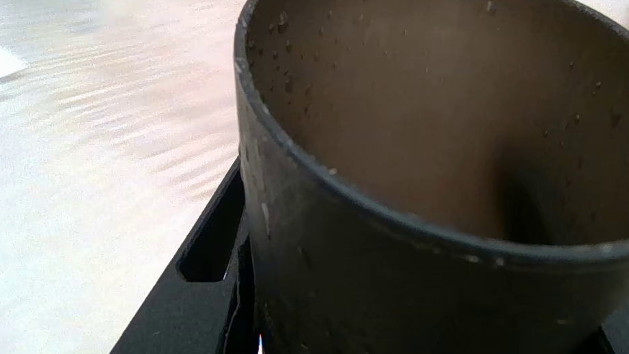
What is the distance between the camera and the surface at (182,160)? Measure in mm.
The camera is 358 millimetres from the surface at (182,160).
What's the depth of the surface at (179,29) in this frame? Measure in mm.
Roughly 557 millimetres from the viewpoint.
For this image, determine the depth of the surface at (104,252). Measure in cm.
28.1 centimetres, roughly.
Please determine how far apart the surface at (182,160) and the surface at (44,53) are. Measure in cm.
Straight line: 25.2 centimetres.
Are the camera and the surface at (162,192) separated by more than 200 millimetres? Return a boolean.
true
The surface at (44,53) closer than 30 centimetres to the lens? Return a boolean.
false
